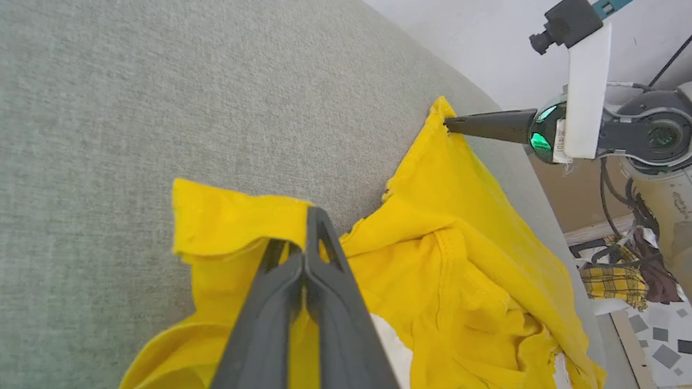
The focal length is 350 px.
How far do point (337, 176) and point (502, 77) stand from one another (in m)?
0.770

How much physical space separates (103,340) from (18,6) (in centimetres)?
11.9

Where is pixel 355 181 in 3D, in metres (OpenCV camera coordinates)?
(0.005, -0.007, 0.197)

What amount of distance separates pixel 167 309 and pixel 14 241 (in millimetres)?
47

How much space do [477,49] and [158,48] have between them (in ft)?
2.306

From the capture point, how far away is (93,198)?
4.07 inches

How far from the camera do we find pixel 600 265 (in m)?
1.089

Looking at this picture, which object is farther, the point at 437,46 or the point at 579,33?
the point at 437,46

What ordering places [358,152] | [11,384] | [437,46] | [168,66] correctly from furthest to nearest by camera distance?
[437,46], [358,152], [168,66], [11,384]

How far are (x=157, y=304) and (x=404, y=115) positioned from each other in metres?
0.216

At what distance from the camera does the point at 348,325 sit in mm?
66

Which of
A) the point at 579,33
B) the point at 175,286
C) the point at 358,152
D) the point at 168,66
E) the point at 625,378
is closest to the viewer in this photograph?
the point at 175,286

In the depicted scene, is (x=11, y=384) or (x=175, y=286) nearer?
(x=11, y=384)

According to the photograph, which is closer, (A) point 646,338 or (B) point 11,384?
(B) point 11,384

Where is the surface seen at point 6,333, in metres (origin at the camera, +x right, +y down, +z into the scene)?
(-0.087, 0.036, 0.082)

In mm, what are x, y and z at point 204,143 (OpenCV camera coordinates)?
(-58, -21, 138)

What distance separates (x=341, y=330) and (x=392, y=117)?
0.211 metres

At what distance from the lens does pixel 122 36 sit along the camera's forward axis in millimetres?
130

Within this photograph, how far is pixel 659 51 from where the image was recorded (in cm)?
78.4

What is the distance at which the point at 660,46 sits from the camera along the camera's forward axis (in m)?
0.770

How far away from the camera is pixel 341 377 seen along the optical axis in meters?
0.058

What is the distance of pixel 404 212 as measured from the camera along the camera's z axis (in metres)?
0.177

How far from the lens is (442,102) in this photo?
13.27 inches
